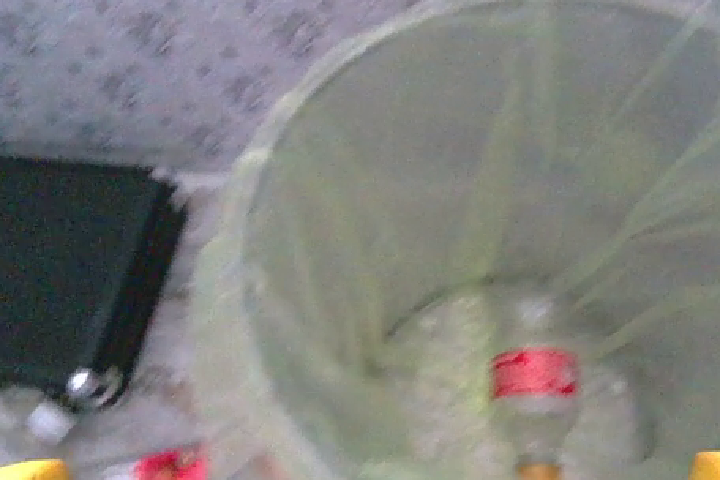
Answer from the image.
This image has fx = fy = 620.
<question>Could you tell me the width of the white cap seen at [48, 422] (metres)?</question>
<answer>0.032</answer>
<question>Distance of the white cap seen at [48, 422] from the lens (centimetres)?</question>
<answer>46.5</answer>
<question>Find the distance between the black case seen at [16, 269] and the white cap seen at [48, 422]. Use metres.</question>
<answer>0.130</answer>
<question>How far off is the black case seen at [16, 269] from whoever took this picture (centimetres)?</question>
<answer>50.4</answer>
